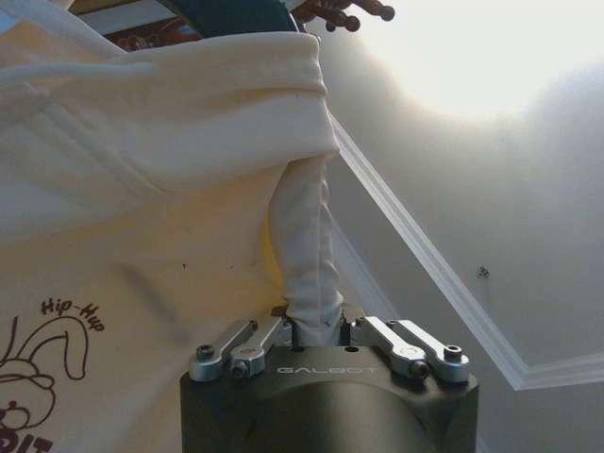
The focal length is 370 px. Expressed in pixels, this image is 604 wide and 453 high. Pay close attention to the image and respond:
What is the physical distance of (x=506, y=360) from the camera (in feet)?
7.722

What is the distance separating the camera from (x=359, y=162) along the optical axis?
113.99 inches

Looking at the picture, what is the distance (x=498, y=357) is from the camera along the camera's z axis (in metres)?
2.363

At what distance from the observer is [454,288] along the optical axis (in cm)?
252.0
